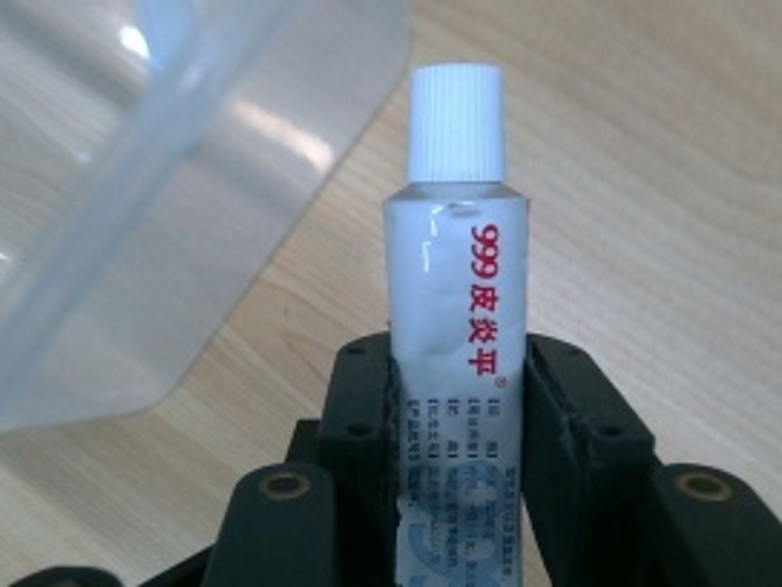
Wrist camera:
Looking through the camera, the white cap located at <452, 122> is about 92 millimeters away.
For the white cap located at <452, 122>, the width is 14 millimeters.
The white cap located at <452, 122> lies at a distance from the tube located at <449, 346> of about 33 millimeters.
